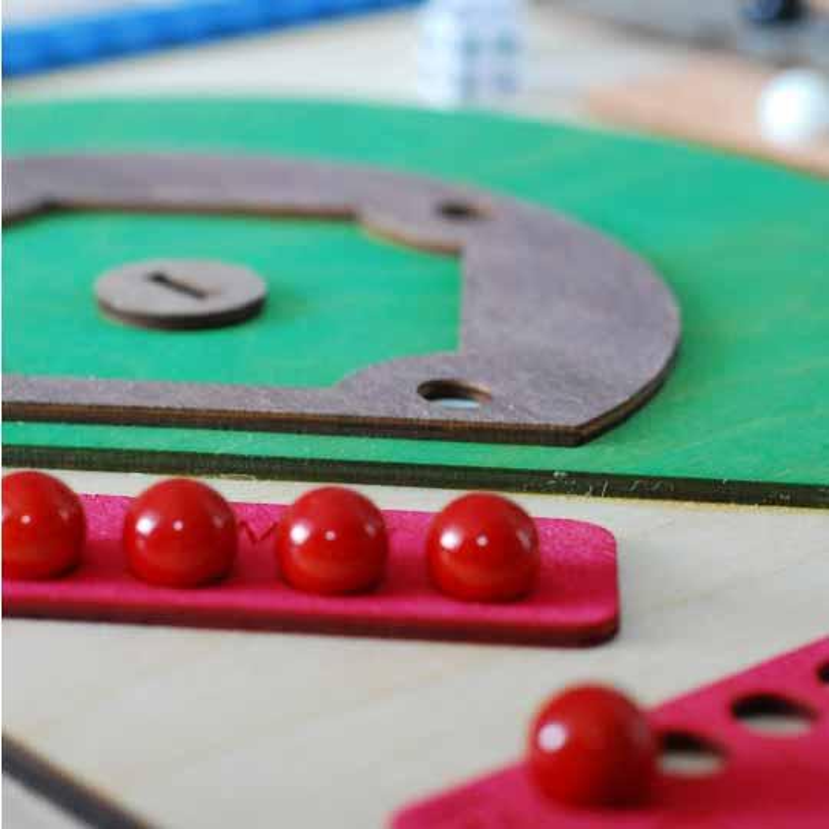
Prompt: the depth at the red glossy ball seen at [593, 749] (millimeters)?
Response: about 293 mm

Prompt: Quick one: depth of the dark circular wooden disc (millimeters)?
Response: about 426 mm

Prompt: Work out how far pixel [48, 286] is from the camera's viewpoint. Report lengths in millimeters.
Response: about 435 mm

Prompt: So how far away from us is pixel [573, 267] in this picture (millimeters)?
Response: about 450 mm

